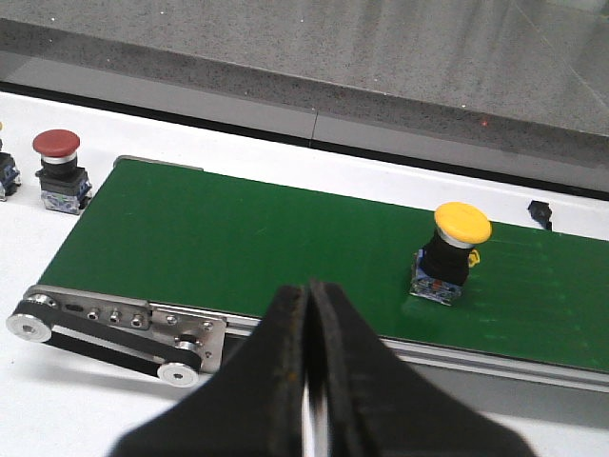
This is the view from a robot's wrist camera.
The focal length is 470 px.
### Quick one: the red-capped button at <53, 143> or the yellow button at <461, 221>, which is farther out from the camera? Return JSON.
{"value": "red-capped button"}

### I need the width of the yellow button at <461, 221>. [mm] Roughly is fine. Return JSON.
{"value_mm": 39}

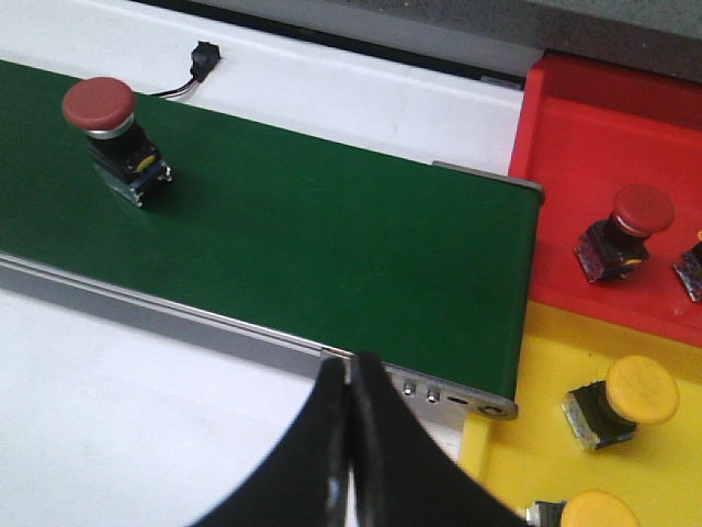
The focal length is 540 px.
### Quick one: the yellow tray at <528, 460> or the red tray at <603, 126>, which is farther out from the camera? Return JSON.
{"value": "red tray"}

